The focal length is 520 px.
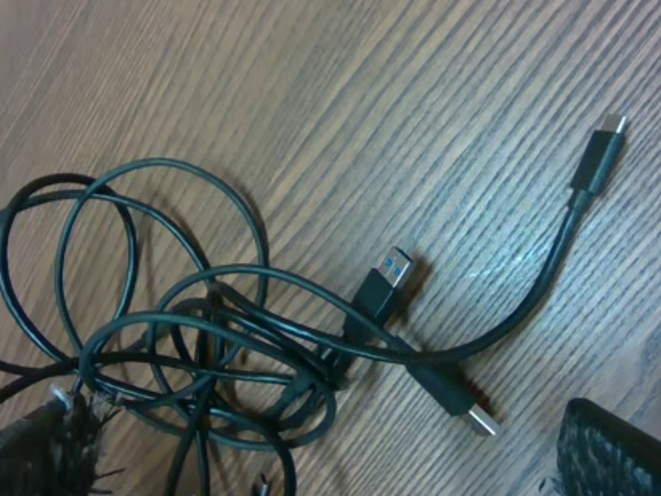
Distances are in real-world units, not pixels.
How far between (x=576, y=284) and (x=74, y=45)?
1.124 ft

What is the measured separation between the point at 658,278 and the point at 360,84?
144mm

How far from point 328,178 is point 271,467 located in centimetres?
13.8

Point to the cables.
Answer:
(228,331)

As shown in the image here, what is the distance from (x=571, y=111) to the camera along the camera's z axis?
7.55 inches

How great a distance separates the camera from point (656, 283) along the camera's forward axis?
0.175m

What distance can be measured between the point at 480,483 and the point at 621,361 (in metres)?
0.070

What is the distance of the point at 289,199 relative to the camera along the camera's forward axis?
25.2 centimetres

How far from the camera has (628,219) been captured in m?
0.181

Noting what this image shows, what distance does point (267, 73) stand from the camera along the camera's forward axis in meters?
0.264

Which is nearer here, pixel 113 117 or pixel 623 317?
pixel 623 317

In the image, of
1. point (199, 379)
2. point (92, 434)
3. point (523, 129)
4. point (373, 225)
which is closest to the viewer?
point (92, 434)

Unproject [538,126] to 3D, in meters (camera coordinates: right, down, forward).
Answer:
(0.080, -0.047, 0.198)

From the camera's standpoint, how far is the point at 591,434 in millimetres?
83

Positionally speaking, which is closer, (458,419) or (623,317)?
(623,317)

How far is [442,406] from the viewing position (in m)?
0.198

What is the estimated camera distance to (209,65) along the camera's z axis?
28.4 centimetres

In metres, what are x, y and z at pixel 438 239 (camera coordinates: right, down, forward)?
(0.045, -0.003, 0.214)
